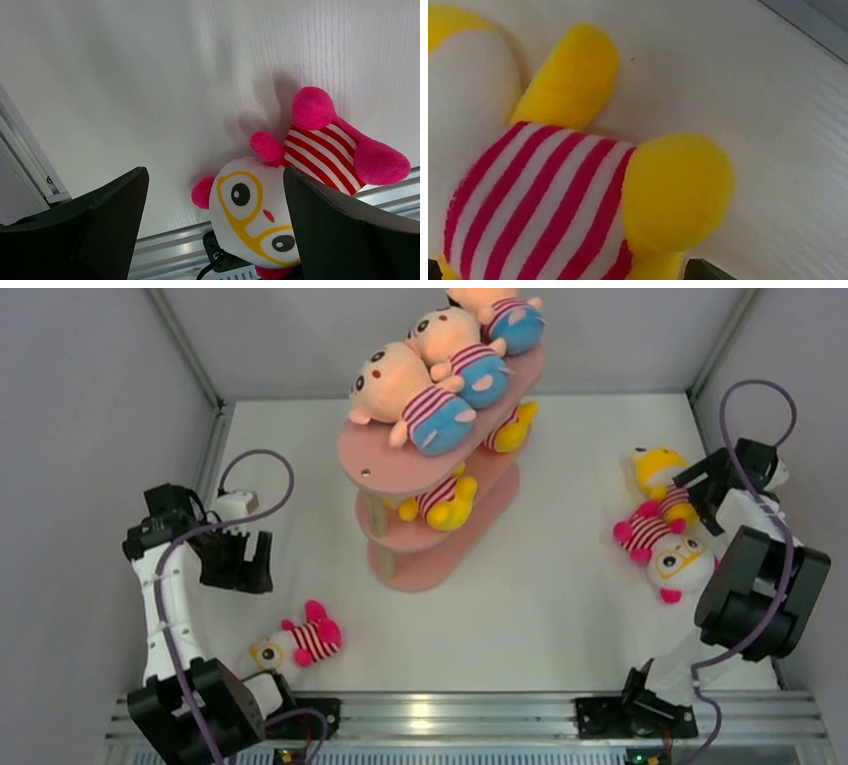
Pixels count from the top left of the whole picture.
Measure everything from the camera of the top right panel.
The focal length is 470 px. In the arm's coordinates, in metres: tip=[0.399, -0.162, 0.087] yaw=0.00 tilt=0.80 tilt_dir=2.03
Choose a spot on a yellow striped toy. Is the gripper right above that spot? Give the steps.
Yellow striped toy: pixel (491, 214)
Spot straight below the gripper: (562, 268)
Gap right in the image ≈ -0.025 m
Gap up in the image ≈ 0.016 m
Image right, in the arm's axes = (cos(yaw), sin(yaw)) = (cos(0.00), sin(0.00)) = (1.000, 0.000)
Image up, in the arm's axes = (-sin(yaw), cos(yaw)) = (0.000, 1.000)
Move = gap right × image right + gap up × image up = -0.025 × (1.000, 0.000) + 0.016 × (0.000, 1.000) = (-0.025, 0.016) m
Goal = tip + move = (0.399, -0.162) + (-0.025, 0.016) = (0.374, -0.146) m
Length of the move = √((-0.025)² + 0.016²) = 0.030 m
Lined up (within 0.02 m)? 0.030 ≥ 0.02, so no
